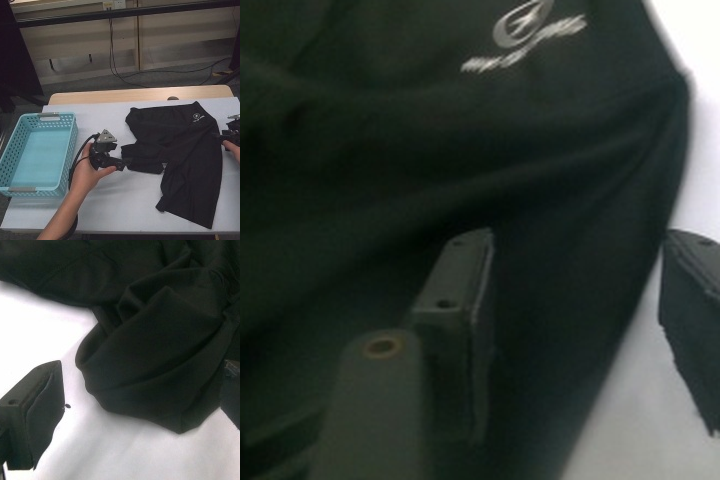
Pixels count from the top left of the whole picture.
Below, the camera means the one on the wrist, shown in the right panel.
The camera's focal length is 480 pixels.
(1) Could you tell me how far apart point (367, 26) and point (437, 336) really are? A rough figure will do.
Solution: About 16 cm
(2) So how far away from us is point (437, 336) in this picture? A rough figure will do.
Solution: About 7 cm
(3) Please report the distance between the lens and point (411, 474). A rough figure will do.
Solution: About 5 cm
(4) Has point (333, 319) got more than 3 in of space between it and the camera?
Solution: Yep
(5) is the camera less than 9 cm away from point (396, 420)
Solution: Yep
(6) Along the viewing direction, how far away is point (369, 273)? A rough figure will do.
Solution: About 15 cm
